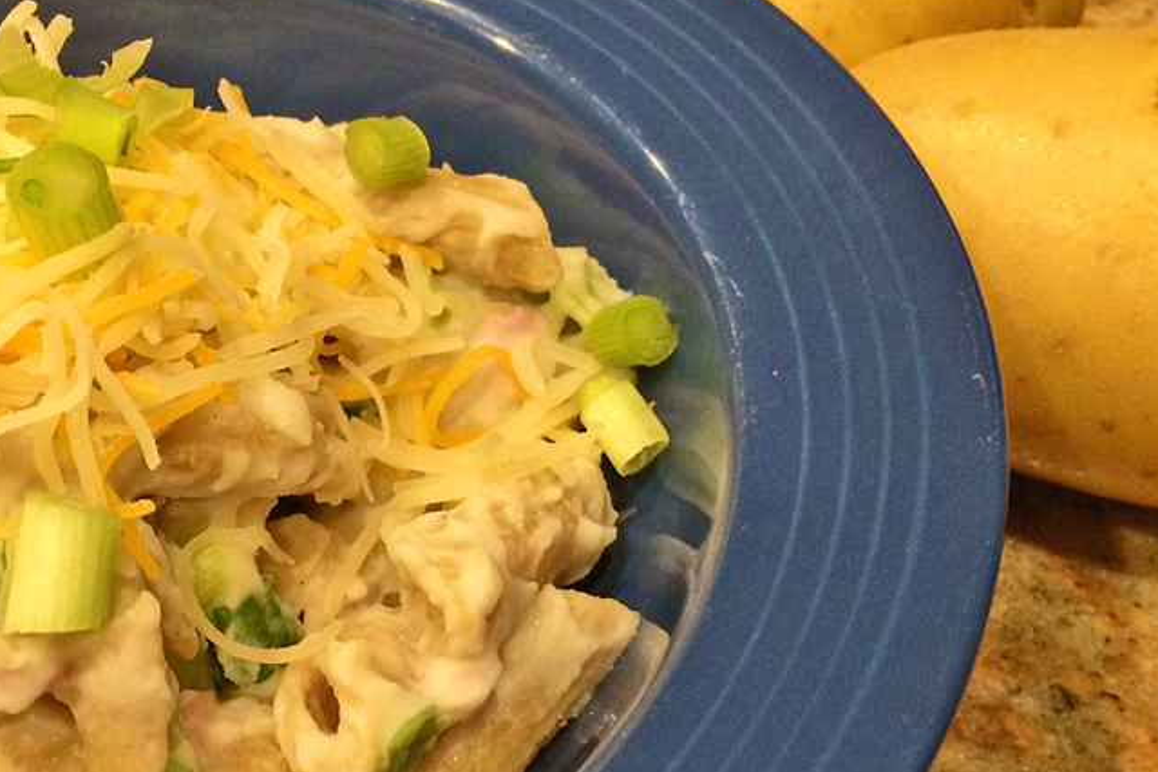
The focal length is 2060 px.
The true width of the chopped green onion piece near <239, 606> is 10 millimetres.
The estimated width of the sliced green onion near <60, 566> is 13 millimetres.
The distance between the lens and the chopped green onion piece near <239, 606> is 266 millimetres.
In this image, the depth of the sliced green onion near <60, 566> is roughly 239 millimetres.
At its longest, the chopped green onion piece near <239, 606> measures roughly 21 millimetres.
